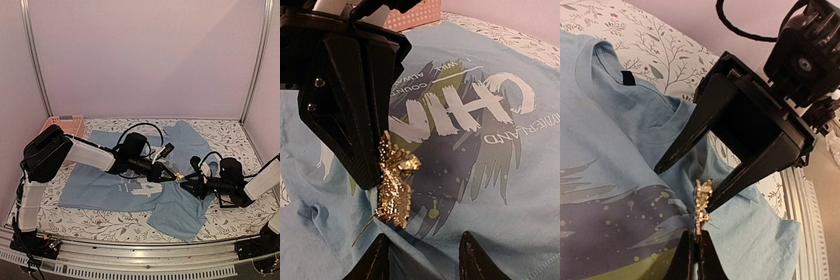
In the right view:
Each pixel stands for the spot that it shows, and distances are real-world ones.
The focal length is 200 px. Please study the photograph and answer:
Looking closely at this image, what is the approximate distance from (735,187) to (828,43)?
0.317 feet

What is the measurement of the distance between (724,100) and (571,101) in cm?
14.7

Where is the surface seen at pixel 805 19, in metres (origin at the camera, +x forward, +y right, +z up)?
(0.061, 0.042, 0.047)

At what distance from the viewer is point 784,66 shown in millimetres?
93

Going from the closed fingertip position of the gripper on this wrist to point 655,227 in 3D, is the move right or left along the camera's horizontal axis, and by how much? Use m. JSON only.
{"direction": "left", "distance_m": 0.031}

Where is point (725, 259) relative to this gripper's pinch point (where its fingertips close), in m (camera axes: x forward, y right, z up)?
(0.080, 0.028, -0.070)

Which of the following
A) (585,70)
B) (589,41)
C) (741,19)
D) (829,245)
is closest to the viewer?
(585,70)

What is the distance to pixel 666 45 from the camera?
1.134ft

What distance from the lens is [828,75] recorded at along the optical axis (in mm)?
72

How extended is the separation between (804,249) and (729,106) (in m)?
0.275

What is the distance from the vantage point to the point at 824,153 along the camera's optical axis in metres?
0.600

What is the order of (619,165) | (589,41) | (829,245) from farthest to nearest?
1. (829,245)
2. (589,41)
3. (619,165)

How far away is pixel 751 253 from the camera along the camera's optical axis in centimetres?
19.8

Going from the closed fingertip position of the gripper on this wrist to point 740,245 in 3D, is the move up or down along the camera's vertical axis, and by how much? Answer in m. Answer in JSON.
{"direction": "down", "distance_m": 0.066}

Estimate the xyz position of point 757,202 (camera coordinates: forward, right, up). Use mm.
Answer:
(251, 77, -84)

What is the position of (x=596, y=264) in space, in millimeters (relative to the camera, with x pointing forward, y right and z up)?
(107, -71, -87)

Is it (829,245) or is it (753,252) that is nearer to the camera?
(753,252)

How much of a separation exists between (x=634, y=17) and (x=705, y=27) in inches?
7.02

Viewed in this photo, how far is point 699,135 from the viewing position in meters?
0.133

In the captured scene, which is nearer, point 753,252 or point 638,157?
point 638,157

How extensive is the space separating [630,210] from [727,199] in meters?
0.077

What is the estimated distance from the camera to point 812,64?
0.074m

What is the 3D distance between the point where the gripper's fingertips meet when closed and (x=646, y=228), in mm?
61

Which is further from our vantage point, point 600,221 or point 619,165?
point 619,165

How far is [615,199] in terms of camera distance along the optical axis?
0.143 meters

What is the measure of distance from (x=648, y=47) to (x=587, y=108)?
0.183 meters

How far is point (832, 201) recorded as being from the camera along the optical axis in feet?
1.411
